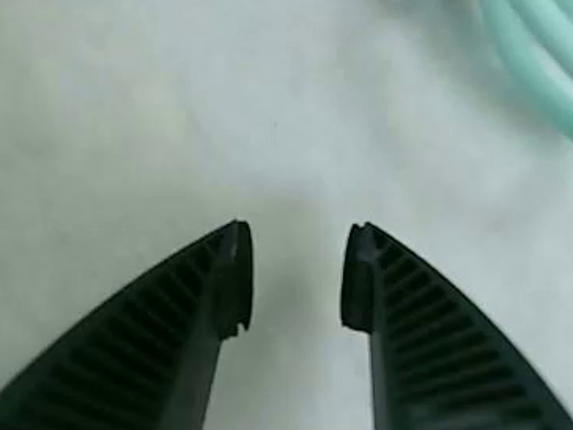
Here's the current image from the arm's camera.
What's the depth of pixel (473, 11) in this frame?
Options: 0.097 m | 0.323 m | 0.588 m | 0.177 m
0.177 m
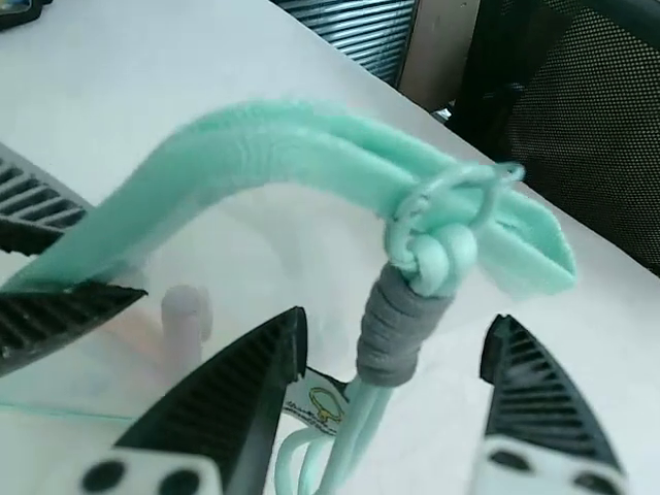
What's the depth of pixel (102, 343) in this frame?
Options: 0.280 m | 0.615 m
0.280 m
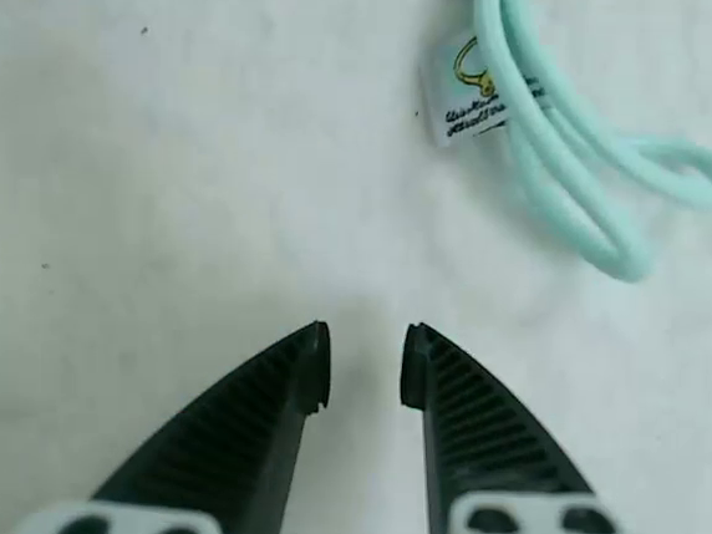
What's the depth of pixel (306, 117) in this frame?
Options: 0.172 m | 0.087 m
0.172 m
